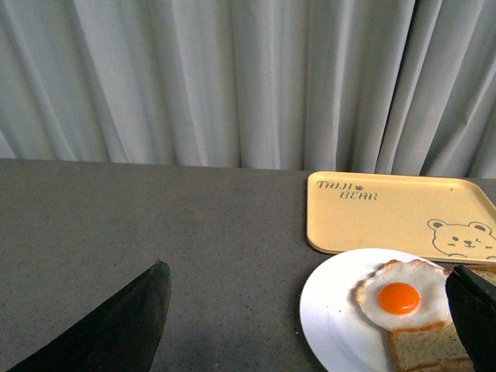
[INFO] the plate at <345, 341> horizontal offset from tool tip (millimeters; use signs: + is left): -65
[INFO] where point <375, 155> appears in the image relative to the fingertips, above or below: above
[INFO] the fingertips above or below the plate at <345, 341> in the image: above
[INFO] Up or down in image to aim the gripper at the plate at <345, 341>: down
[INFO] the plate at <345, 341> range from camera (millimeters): 355
